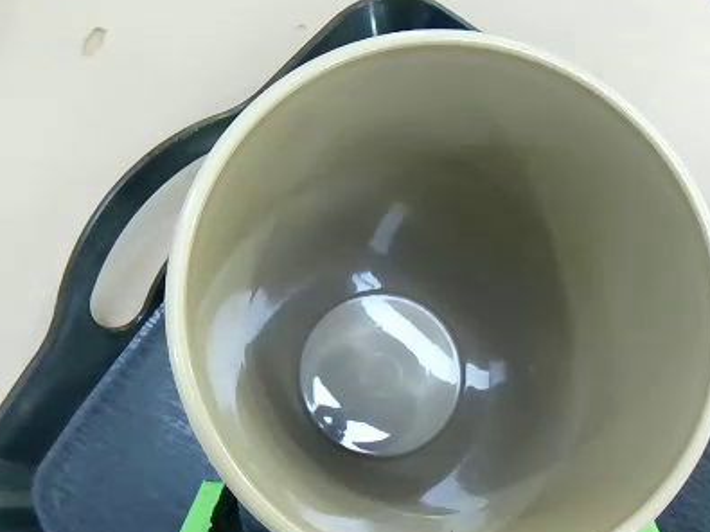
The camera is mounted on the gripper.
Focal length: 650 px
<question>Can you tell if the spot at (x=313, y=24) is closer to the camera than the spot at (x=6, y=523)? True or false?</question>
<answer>false</answer>
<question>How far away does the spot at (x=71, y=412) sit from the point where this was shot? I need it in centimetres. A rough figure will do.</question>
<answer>24 centimeters</answer>
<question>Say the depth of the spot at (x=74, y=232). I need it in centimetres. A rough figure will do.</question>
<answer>26 centimeters</answer>
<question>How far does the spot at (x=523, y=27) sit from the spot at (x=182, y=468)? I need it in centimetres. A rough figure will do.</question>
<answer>25 centimeters</answer>
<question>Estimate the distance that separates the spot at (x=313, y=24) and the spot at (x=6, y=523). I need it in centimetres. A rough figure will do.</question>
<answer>25 centimeters</answer>
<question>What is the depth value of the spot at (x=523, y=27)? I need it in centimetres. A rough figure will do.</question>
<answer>29 centimeters</answer>
